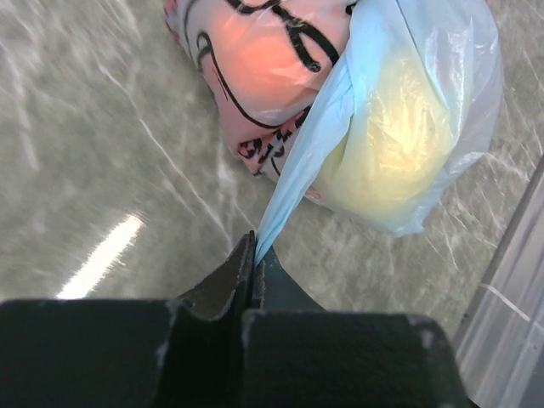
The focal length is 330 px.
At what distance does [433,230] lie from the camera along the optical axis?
31.8 centimetres

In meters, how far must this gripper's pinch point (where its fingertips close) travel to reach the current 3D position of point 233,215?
0.12

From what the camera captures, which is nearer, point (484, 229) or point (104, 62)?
point (104, 62)

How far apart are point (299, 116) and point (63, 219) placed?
0.579 ft

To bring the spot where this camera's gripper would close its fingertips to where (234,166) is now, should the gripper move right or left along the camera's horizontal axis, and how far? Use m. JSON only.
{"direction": "left", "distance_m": 0.023}

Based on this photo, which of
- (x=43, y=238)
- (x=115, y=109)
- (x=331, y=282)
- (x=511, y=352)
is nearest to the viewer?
(x=43, y=238)

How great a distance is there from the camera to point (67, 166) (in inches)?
9.09

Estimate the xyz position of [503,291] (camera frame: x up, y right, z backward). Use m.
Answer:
(-0.087, 0.238, -0.337)

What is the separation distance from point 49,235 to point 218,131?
0.460 ft

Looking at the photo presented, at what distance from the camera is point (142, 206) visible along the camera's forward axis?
0.797 ft

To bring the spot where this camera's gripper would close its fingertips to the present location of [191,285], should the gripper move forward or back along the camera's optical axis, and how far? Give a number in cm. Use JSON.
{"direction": "forward", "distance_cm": 9.8}

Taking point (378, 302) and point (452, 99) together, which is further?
point (378, 302)

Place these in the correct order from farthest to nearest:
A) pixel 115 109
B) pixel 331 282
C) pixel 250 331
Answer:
pixel 331 282 → pixel 115 109 → pixel 250 331

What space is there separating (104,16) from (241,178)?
0.522 ft

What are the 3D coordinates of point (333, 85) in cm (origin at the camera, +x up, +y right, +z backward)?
(5.1, 2.6, -13.9)

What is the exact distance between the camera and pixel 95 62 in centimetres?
24.3

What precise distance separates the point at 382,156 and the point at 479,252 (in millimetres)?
255

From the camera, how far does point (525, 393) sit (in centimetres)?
33.1

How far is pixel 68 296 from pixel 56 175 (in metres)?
0.08

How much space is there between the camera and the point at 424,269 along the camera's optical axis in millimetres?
311

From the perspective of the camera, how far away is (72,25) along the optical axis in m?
0.24

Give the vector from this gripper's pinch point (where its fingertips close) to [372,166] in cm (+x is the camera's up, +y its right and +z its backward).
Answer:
(3.6, 5.2, -0.2)

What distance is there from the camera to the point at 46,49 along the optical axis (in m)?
0.23

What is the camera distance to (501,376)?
0.33m

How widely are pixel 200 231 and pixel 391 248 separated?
6.77 inches

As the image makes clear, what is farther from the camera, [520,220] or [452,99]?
[520,220]

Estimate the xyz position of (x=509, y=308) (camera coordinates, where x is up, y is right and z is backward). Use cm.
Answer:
(-10.5, 24.4, -33.6)
